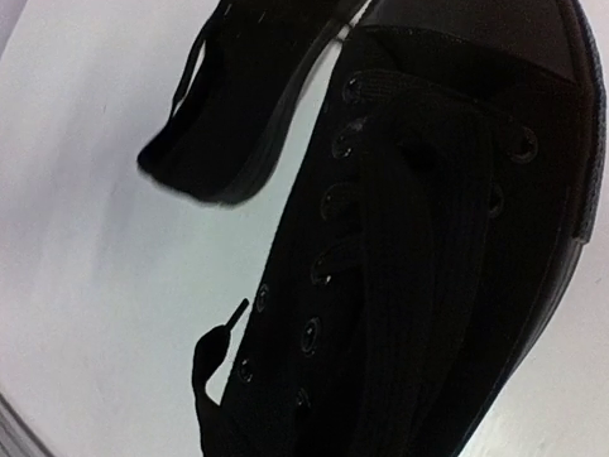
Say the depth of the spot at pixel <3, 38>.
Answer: I'd say 0.506 m.
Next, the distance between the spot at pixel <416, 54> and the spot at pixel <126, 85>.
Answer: Roughly 0.319 m in a straight line.
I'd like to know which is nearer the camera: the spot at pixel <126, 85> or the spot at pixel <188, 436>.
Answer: The spot at pixel <188, 436>, it seems.
